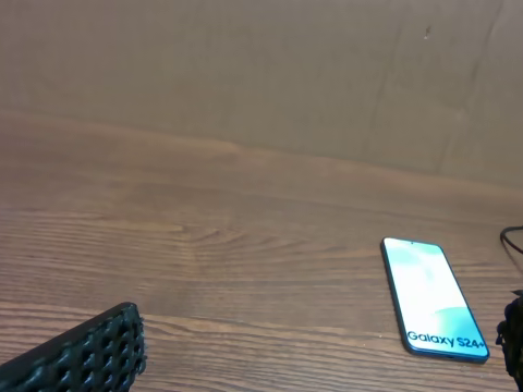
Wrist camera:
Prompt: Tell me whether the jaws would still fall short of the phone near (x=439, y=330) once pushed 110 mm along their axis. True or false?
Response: True

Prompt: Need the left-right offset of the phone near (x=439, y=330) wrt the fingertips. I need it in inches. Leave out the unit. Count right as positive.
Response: +4.5

